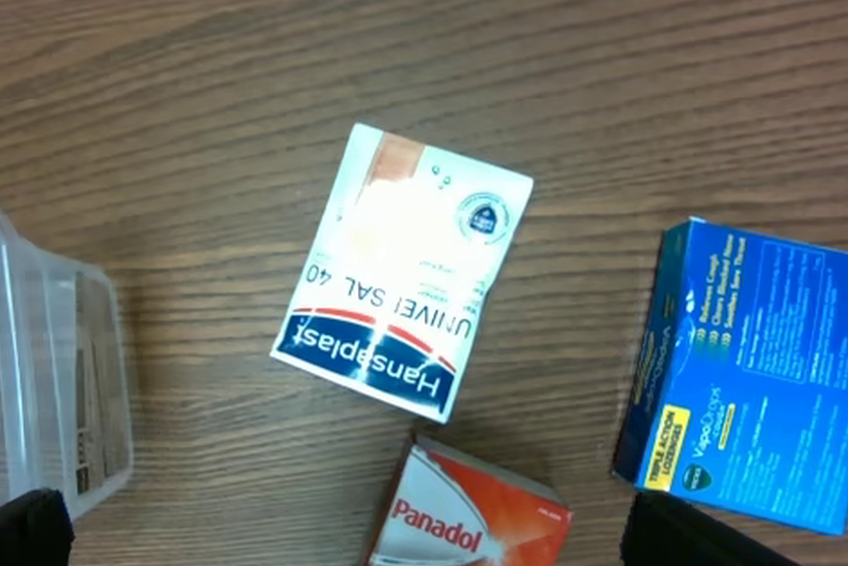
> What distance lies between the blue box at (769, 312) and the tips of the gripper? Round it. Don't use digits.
twenty-two centimetres
